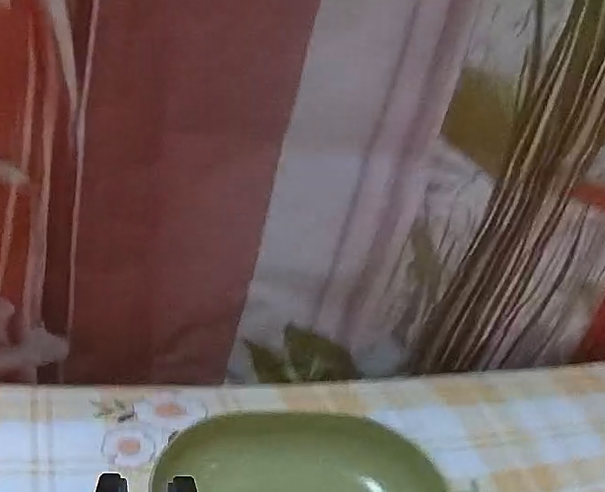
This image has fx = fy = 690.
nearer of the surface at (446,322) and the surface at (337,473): the surface at (337,473)
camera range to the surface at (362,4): 0.321 metres
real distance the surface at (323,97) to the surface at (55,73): 0.133 metres
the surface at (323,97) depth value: 0.347 metres
